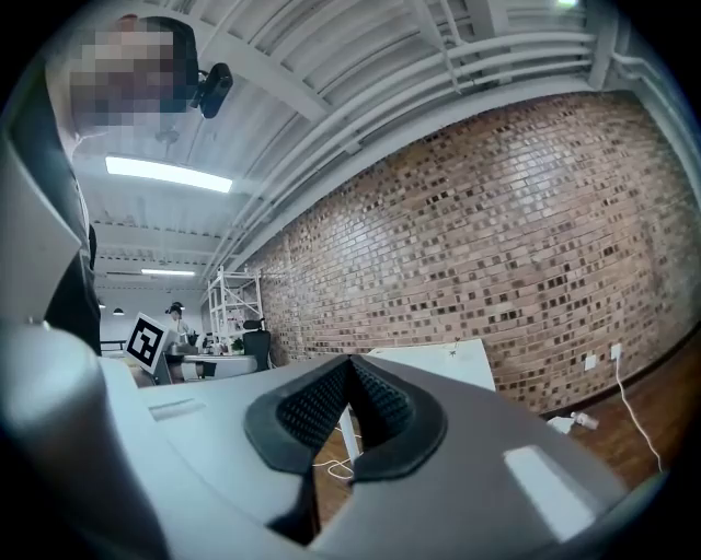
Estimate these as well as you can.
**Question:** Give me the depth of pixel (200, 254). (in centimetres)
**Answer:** 271.1 cm

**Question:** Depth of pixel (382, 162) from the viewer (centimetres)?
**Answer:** 132.6 cm

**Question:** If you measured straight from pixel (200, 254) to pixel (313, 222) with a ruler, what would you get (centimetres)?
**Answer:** 283.0 cm

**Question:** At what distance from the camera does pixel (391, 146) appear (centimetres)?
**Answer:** 126.8 cm

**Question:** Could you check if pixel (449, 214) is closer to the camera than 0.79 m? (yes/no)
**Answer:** no

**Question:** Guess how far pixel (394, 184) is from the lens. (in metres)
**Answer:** 1.260 m

